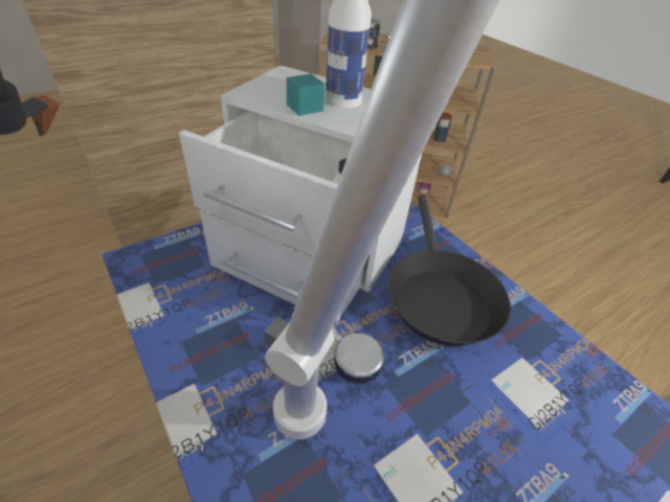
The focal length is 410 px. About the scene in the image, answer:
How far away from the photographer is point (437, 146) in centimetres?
210.2

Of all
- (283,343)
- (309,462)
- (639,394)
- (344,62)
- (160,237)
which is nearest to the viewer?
(283,343)

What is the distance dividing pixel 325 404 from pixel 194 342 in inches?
10.60

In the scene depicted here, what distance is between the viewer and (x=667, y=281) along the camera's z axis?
6.881 ft

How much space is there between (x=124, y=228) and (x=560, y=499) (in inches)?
73.58

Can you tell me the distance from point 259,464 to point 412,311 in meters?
0.394

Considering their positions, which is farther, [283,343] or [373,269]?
[373,269]

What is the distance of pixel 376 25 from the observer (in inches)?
71.04

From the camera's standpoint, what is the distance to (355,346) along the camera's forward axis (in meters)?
0.706

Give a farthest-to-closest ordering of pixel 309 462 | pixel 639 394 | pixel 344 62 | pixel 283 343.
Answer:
pixel 639 394 > pixel 344 62 > pixel 309 462 > pixel 283 343

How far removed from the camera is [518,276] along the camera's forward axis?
2.057m

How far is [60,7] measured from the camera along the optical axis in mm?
1279

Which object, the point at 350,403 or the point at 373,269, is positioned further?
the point at 373,269

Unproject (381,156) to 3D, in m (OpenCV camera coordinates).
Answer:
(0.031, -0.063, 0.269)

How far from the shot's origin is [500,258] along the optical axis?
214.6cm

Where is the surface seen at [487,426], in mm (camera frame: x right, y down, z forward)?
(244, 281, 654)

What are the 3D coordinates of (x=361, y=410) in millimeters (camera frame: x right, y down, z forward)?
(43, 259, 660)

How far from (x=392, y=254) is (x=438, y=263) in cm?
10.4

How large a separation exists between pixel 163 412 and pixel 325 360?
27.1 centimetres

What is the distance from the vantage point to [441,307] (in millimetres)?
822

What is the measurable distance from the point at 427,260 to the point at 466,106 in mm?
1388

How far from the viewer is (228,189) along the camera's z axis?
66.8 cm
